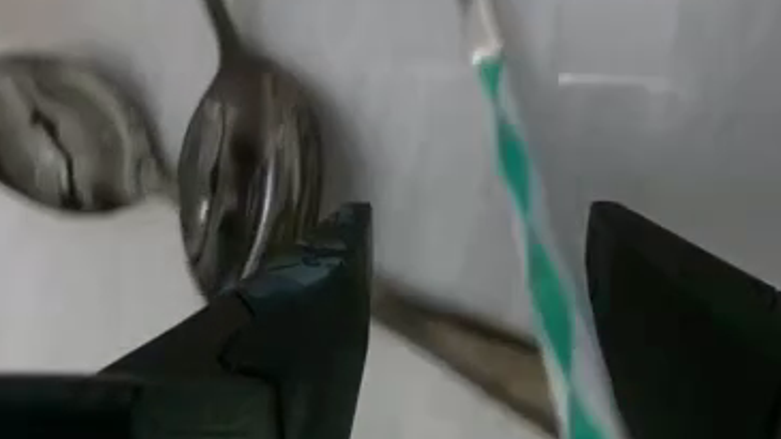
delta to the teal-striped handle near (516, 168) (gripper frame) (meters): right 0.009, up 0.004 and forward 0.021
